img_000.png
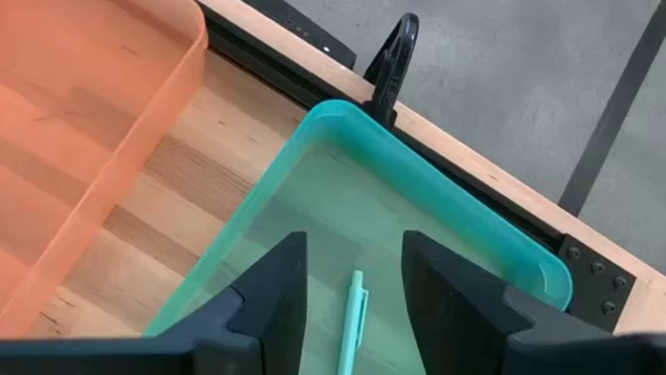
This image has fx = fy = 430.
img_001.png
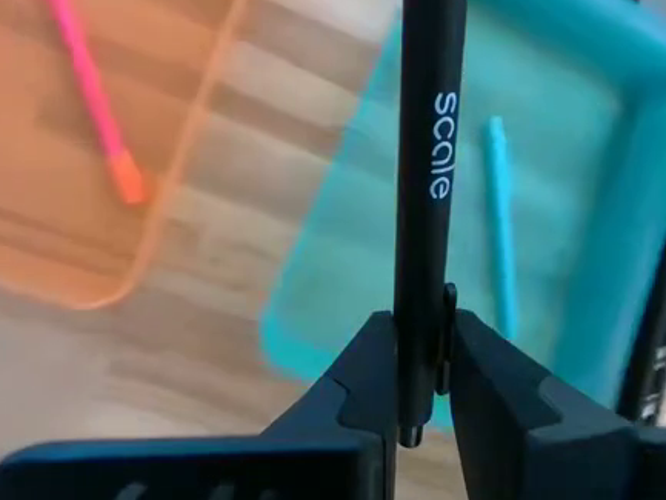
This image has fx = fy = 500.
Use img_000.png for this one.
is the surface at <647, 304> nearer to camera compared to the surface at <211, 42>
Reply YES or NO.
NO

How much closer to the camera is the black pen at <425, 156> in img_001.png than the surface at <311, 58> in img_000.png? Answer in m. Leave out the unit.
0.213

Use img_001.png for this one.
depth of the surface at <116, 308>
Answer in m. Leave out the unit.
0.272

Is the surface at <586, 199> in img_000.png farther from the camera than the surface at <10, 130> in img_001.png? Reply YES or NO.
YES

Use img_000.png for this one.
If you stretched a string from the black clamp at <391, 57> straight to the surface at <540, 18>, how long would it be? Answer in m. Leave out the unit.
1.293

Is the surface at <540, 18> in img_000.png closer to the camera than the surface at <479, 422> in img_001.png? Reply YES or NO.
NO

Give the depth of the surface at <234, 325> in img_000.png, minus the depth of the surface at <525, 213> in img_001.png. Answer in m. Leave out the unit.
-0.259

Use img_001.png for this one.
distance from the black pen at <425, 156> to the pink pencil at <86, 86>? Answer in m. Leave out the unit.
0.241

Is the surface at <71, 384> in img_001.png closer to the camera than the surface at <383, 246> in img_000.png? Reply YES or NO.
YES

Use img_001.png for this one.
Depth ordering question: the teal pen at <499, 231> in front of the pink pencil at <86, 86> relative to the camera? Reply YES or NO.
NO

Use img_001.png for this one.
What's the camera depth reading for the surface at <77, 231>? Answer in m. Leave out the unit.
0.270

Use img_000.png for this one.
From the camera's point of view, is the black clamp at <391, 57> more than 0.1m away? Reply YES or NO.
YES

